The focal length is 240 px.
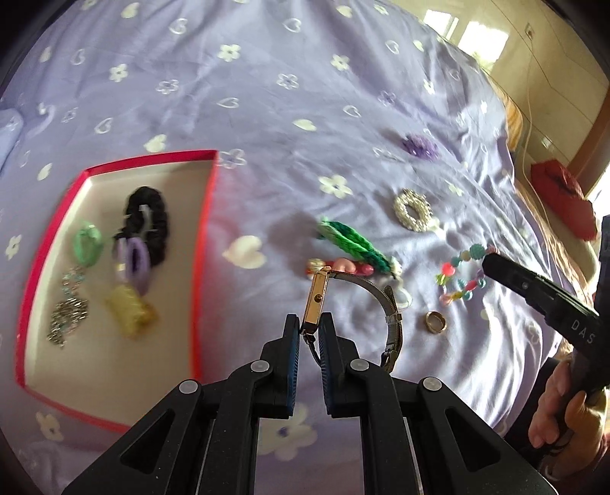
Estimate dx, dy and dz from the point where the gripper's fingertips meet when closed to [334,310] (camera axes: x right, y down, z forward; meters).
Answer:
(0.021, 0.006, 0.060)

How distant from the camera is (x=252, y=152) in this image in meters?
0.296

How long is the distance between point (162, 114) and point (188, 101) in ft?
0.176

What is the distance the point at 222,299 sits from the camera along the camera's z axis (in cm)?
17.8

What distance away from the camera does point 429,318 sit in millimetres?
200

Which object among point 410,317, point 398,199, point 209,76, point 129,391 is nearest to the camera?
point 129,391

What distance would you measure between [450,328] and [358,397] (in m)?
0.176

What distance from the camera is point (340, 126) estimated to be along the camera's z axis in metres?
0.377

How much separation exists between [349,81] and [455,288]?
0.494 meters

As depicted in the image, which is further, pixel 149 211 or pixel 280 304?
pixel 149 211

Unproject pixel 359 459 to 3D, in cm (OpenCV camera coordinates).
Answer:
(3.4, 13.4, 11.5)

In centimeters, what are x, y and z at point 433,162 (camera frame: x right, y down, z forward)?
(25.8, -20.5, 41.0)

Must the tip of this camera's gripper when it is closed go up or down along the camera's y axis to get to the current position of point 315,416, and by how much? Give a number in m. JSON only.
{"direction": "down", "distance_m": 0.068}

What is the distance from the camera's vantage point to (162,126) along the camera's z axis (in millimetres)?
291

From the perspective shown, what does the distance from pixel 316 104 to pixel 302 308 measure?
0.408 metres

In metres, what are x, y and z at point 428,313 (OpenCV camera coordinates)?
(0.114, 0.050, 0.202)

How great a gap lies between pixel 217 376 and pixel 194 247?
0.387 feet

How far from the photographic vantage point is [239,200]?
0.809ft

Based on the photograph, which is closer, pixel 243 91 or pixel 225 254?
pixel 225 254

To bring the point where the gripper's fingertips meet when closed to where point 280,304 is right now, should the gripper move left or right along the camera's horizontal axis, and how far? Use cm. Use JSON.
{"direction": "left", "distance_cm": 2.2}

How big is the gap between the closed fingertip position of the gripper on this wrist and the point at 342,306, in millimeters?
70

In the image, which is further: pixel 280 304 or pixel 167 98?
pixel 167 98

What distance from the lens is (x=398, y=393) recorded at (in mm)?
69

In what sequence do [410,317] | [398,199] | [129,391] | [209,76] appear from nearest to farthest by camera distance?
1. [129,391]
2. [410,317]
3. [398,199]
4. [209,76]

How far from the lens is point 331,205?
266 mm

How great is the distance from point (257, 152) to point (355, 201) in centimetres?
15.1

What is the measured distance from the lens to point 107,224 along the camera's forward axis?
7.62 inches
